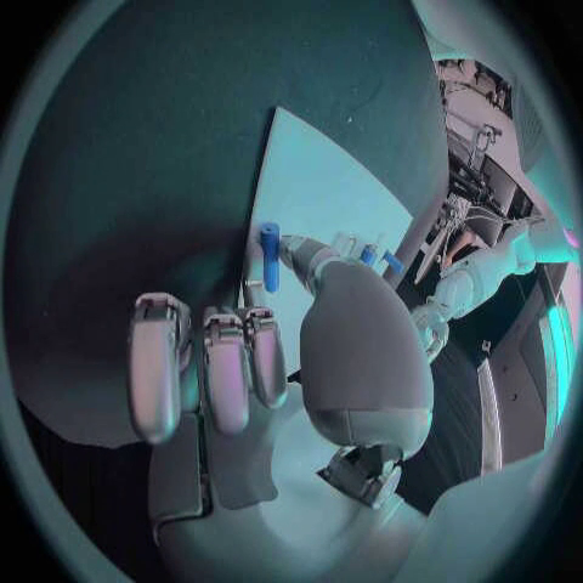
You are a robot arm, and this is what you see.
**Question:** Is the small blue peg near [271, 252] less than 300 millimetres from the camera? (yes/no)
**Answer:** yes

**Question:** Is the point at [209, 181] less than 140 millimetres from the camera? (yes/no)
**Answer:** yes

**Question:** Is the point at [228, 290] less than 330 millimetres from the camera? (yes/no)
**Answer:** yes

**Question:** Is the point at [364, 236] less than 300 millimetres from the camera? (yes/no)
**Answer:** yes

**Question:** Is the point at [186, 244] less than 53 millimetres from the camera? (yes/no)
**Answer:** no

